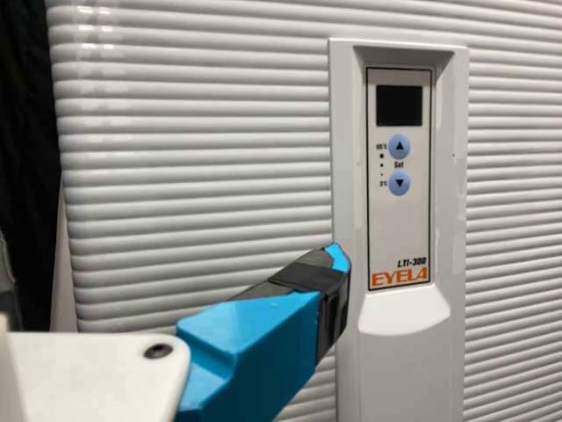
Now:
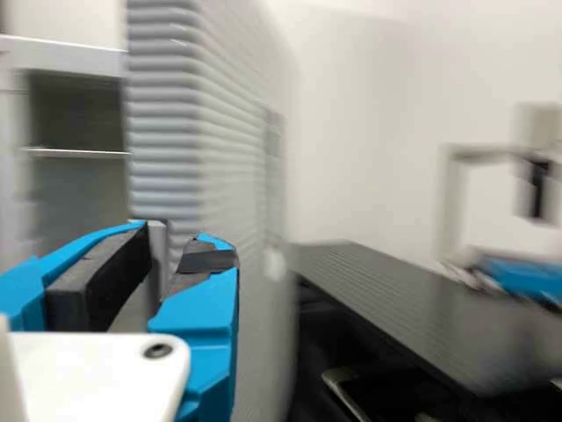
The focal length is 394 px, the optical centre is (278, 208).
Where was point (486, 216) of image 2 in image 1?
out of view
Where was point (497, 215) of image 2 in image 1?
out of view
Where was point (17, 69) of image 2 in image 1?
out of view
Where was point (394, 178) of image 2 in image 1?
out of view
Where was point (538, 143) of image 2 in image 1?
out of view
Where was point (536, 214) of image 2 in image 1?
out of view
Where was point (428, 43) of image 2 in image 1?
out of view
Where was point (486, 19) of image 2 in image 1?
out of view
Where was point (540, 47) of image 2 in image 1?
out of view
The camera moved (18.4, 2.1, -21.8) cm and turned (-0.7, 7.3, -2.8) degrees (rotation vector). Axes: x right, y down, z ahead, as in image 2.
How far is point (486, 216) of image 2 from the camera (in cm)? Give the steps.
Same point in image 1: out of view, so can't triangulate
Depth by eye ≈ 73.0 cm
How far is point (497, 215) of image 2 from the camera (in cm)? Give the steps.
Same point in image 1: out of view, so can't triangulate
Depth by eye ≈ 72.8 cm
